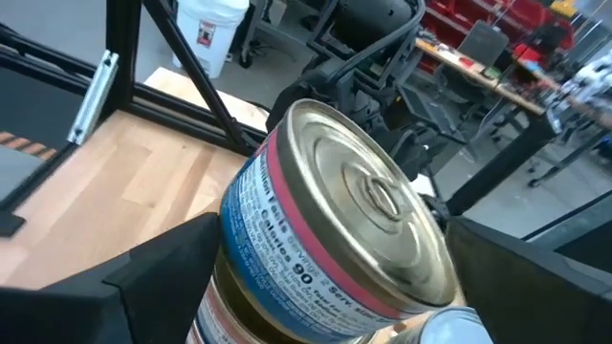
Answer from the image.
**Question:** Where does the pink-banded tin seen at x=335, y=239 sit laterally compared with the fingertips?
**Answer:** left by 3 mm

